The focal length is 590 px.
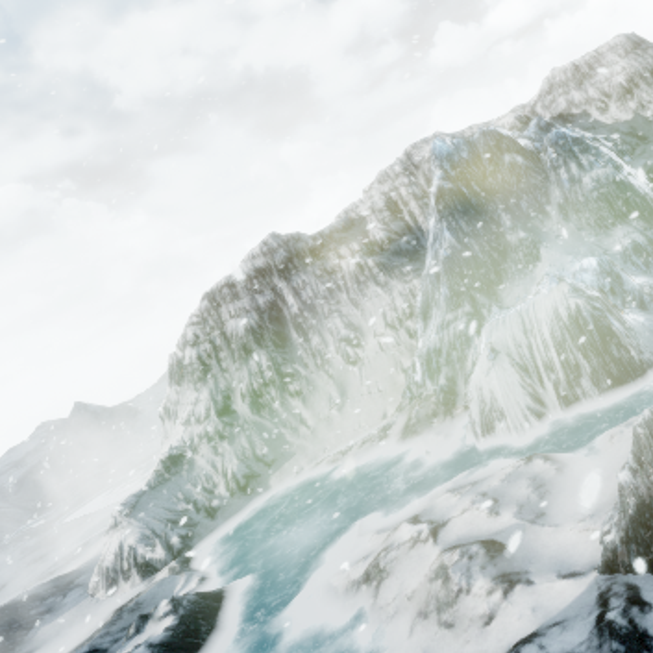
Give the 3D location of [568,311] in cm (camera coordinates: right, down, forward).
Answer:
(365, -22, 853)

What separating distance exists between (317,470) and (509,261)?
19.5 feet

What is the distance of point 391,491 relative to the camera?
32.2 feet

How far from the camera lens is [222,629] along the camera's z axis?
28.0 ft

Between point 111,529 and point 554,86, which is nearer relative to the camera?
point 111,529

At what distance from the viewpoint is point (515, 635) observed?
192 inches

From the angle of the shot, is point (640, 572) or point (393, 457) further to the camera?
point (393, 457)

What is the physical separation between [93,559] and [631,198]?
14.6 meters

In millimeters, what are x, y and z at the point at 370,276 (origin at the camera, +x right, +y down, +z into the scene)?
(1275, -1427, 16338)

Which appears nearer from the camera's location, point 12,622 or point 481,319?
point 481,319

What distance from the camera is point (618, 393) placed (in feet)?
25.6

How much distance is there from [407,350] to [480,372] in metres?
5.18

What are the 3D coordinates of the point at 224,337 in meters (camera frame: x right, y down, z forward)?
(-2.60, 0.17, 16.80)

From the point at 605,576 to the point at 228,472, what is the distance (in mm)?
10285

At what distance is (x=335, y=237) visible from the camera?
1799 centimetres

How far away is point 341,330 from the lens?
52.0ft

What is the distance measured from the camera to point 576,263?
10792 mm

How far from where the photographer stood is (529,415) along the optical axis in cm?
851

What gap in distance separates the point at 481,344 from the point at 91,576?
975 centimetres

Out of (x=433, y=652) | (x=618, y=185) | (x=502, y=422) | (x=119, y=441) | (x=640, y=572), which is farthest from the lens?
(x=119, y=441)

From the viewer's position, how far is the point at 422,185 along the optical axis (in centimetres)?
1860

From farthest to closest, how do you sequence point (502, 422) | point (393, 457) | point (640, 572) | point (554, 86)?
1. point (554, 86)
2. point (393, 457)
3. point (502, 422)
4. point (640, 572)

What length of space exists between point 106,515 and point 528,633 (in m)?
19.6
